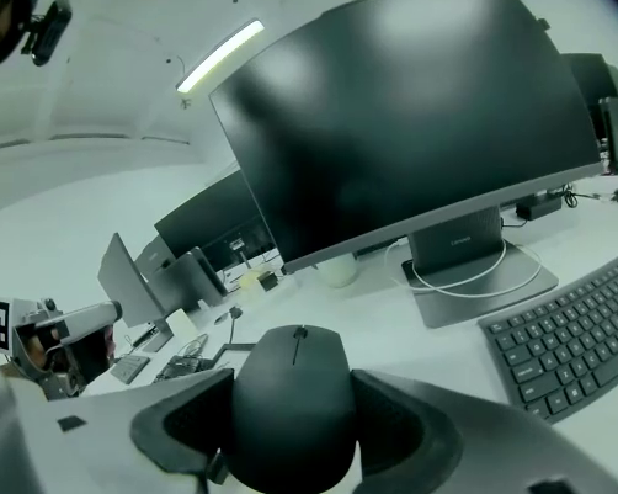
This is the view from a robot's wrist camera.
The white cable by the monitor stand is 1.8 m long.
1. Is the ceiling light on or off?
Switched on
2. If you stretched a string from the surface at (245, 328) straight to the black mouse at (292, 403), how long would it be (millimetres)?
404
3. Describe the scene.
A gripper holds a dark computer mouse above a white desk in a bright room. A large monitor on a stand and a dark keyboard are nearby, with more screens and cables further back. Part of another robotic device is visible at the left edge.
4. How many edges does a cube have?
Twelve edges
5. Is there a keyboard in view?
Yes, a dark keyboard is on the right.
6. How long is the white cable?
The white cable is 1.8 m long.
